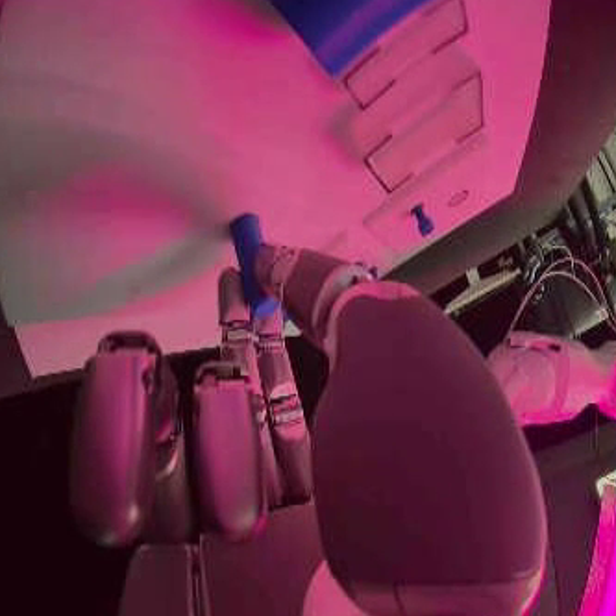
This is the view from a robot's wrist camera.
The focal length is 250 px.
**Question:** From where this photo was taken, how far away is the spot at pixel (400,265)? (in centimetres)
**Answer:** 34.3cm

**Question:** For the spot at pixel (417,119) and the board near (167,117), how much farther from the camera is the first? (in centimetres)
**Answer:** 2.9cm

**Question:** Depth reading at the spot at pixel (126,169)? (in centimetres)
**Answer:** 8.1cm

